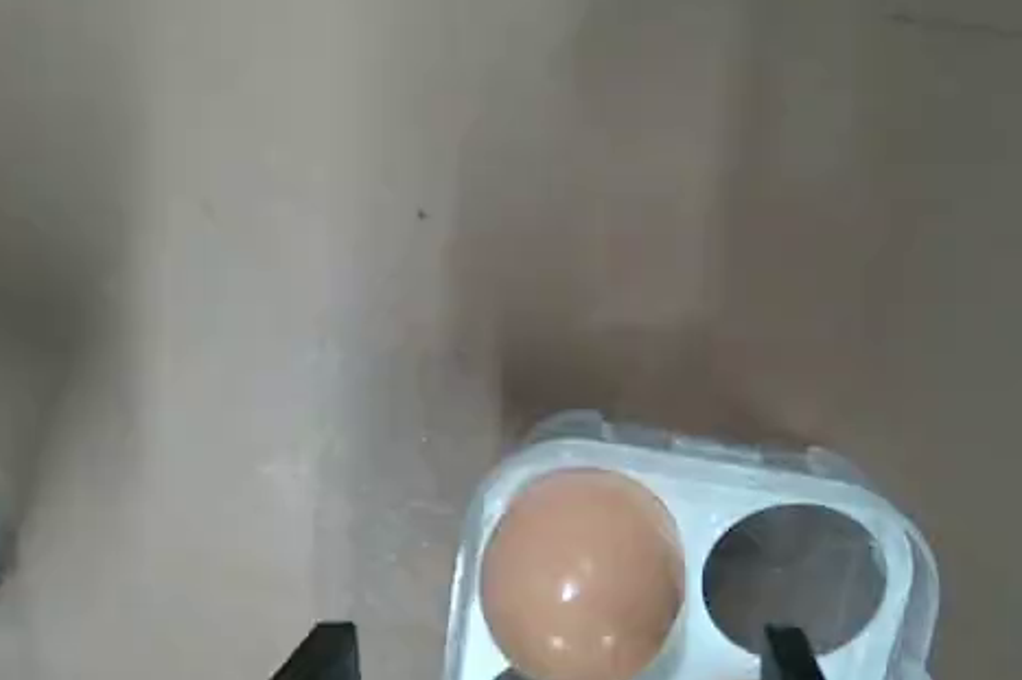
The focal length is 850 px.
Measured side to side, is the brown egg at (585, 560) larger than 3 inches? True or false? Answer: false
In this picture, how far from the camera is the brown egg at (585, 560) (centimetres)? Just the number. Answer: 16.6
